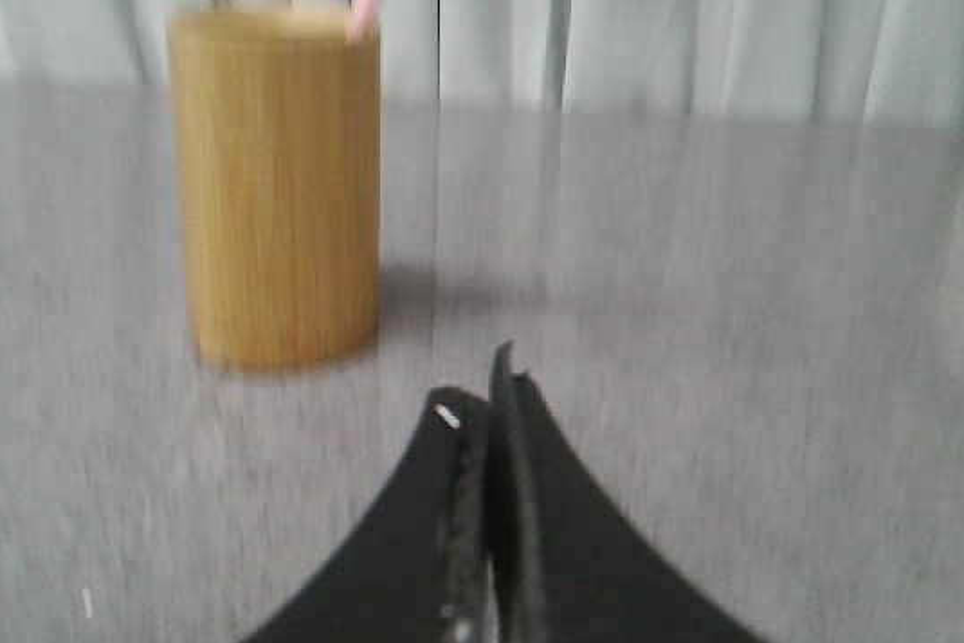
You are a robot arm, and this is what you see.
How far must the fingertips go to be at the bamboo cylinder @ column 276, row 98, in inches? 8.9 inches, roughly.
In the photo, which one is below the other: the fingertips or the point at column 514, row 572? In the photo, the point at column 514, row 572 is below the fingertips.
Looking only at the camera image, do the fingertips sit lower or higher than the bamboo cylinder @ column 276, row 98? The fingertips are lower in the camera image.
